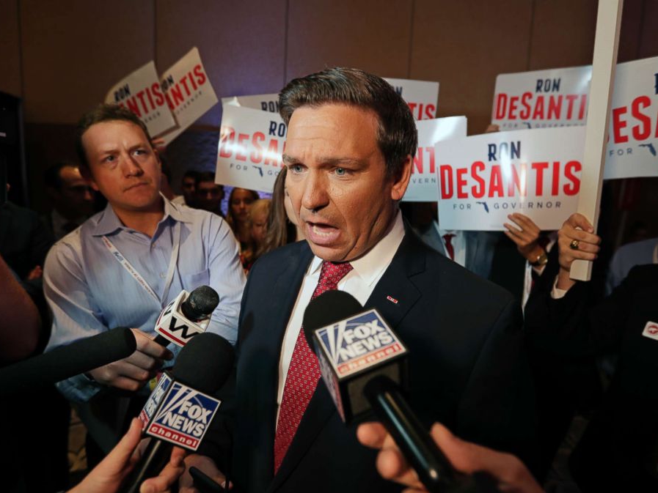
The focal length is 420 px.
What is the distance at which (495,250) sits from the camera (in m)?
2.88

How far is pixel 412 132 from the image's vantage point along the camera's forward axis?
118 cm

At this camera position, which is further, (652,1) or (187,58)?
(652,1)

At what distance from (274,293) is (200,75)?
3.19m

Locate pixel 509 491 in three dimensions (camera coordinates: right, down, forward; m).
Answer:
(0.27, 0.36, 0.62)

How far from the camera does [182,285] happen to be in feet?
5.81

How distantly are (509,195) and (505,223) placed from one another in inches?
5.3

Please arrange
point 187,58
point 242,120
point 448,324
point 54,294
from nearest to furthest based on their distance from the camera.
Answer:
point 448,324
point 54,294
point 242,120
point 187,58

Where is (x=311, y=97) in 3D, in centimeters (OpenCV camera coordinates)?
(-4, -38, 108)

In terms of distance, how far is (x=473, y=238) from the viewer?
2.90m

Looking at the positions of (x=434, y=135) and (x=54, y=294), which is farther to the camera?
(x=434, y=135)

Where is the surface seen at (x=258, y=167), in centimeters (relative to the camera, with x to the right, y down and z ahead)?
(-51, -58, 308)

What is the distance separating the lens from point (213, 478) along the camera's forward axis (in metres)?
1.11

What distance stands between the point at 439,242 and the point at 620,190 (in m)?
4.18

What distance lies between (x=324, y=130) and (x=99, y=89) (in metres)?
5.29

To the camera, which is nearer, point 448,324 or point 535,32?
point 448,324

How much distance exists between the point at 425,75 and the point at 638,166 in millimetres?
4129

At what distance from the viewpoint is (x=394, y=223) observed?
124 cm

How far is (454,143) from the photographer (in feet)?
7.26

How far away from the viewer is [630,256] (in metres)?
2.73

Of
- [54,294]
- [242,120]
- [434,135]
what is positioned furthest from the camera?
[242,120]

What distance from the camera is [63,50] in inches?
202

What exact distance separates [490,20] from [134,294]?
5674mm
